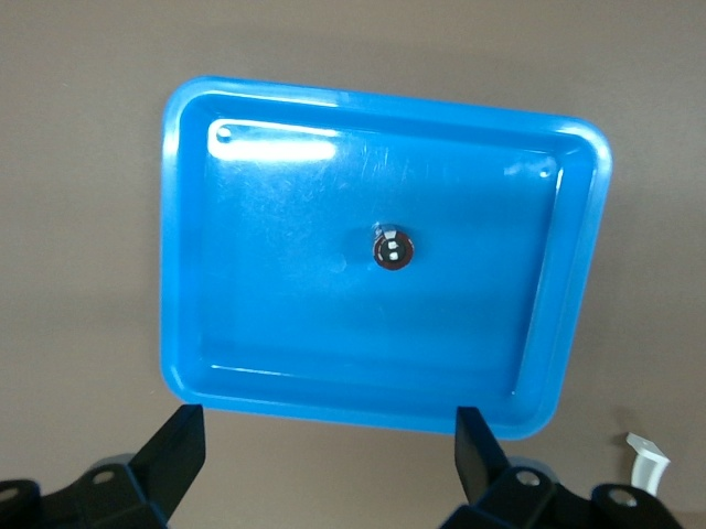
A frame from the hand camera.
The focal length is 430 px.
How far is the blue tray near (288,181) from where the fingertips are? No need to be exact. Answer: Measured from the fingertips, the blue tray near (288,181) is 23 centimeters away.
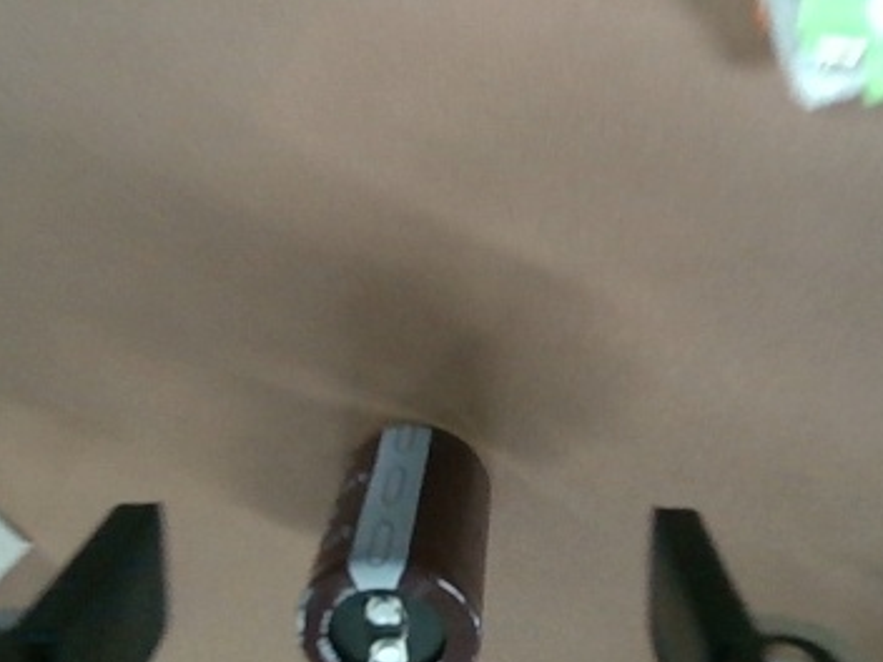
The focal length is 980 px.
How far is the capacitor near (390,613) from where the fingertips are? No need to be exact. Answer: Measured from the fingertips, the capacitor near (390,613) is 1 centimeter away.
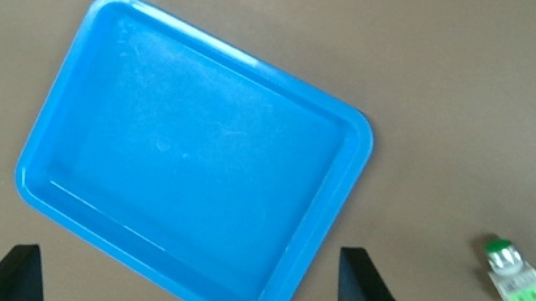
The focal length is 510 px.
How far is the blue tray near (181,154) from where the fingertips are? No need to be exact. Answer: Measured from the fingertips, the blue tray near (181,154) is 40 centimeters away.
